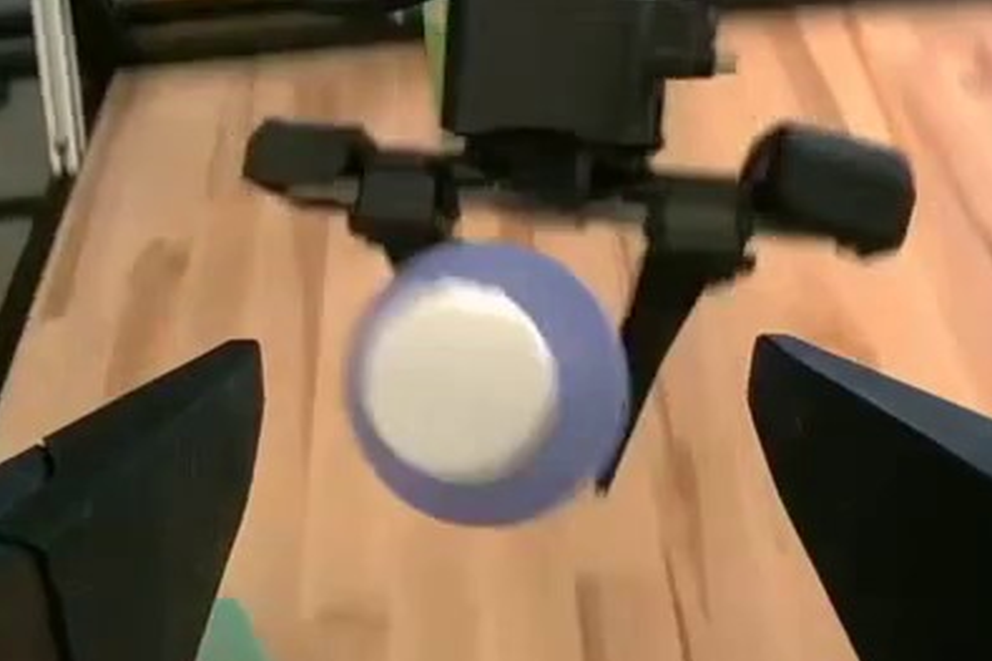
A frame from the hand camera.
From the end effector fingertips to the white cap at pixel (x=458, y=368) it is 1.1 cm.
